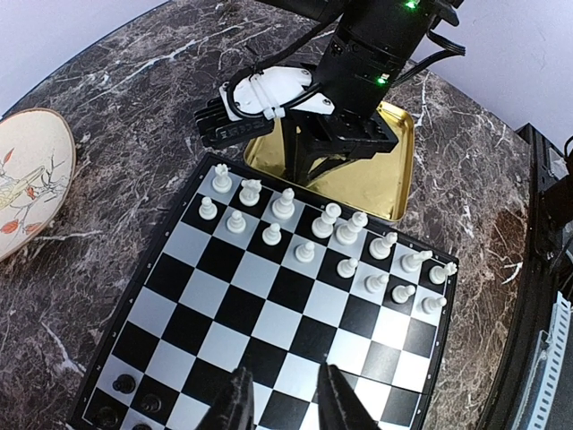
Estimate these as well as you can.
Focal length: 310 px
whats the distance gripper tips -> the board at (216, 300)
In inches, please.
5.9
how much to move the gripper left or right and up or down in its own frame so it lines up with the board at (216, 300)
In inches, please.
left 2.1 / down 2.7
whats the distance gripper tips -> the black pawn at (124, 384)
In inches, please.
6.7
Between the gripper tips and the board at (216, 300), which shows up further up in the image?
the board at (216, 300)
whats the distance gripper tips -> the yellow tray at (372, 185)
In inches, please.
10.4
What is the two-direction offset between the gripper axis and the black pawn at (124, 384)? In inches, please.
left 4.7 / down 4.2
